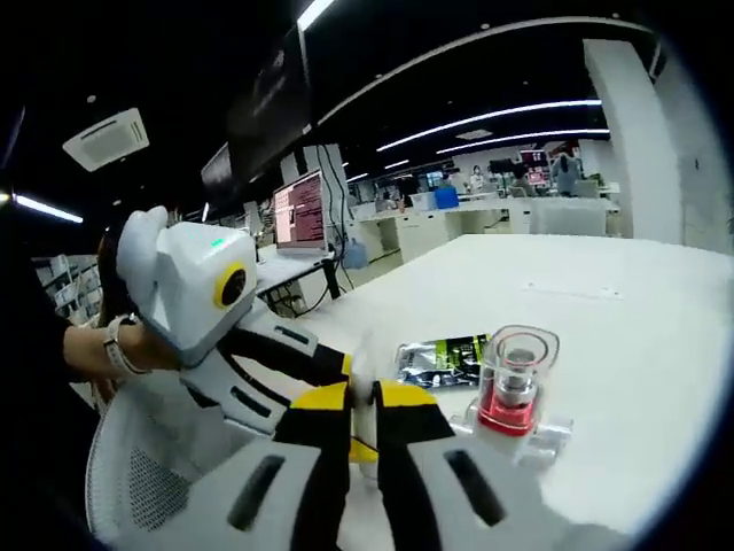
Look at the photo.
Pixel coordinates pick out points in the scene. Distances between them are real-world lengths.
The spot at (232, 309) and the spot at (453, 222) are 9 feet apart.
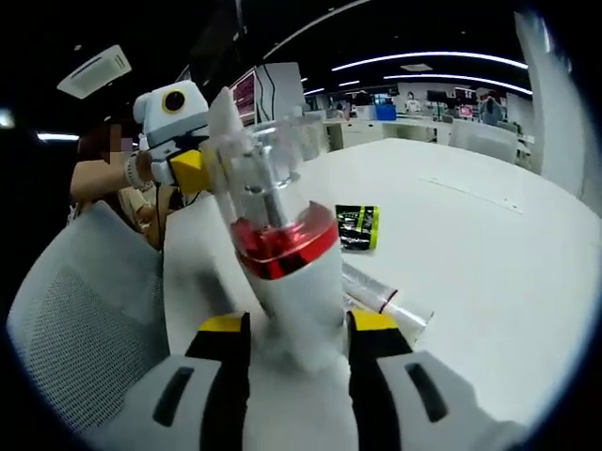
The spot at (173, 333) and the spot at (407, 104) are 18 feet apart.
